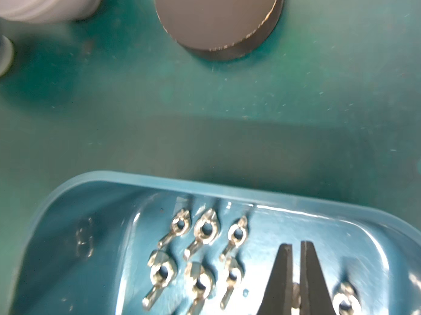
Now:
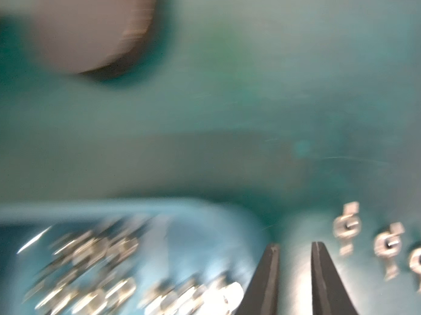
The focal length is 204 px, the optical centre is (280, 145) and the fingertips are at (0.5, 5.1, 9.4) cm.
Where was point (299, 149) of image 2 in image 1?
out of view
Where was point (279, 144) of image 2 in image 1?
[401, 157]
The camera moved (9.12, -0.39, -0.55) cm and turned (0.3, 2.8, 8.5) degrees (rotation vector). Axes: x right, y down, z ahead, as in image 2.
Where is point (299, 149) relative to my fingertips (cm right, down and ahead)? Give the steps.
Same point in image 1: out of view, so can't triangulate
Estimated depth ≈ 17.4 cm
Right of the camera = (x − centre x) × depth ÷ focal length = (299 − 280) × 17.4 ÷ 204 = 1.6 cm
Down from the camera = (y − centre y) × depth ÷ focal length = (149 − 145) × 17.4 ÷ 204 = 0.3 cm
From the fingertips = (right, down, depth) − fingertips = (1.6, 0.3, 17.4) − (0.5, 5.1, 9.4) = (1.1, -4.8, 8.0) cm
Between the fingers? no
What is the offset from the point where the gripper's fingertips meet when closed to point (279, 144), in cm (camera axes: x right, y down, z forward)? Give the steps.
Same point in image 1: (401, 157)
Lens distortion: small
Without the rotation = (401, 157) rotated by (-0.3, -2.8, -8.5) degrees = (388, 141)
Disparity in x = 388 − 279 = 109 px
Pixels from centre = 388 − 280 = 108 px
Depth = (focal length × move right − pixels from centre × move ahead) ÷ disparity = (204 × 9.12 − 108 × (-0.55)) ÷ 109 = (1860.48 − (-59.4)) ÷ 109 = 1919.88 ÷ 109 = 17.6 cm
Right of the camera = (x − centre x) × depth ÷ focal length = (279 − 280) × 17.6 ÷ 204 = -0.1 cm
Down from the camera = (y − centre y) × depth ÷ focal length = (144 − 145) × 17.6 ÷ 204 = -0.1 cm
From the fingertips = (right, down, depth) − fingertips = (-0.1, -0.1, 17.6) − (0.5, 5.1, 9.4) = (-0.6, -5.2, 8.2) cm
Between the fingers? no
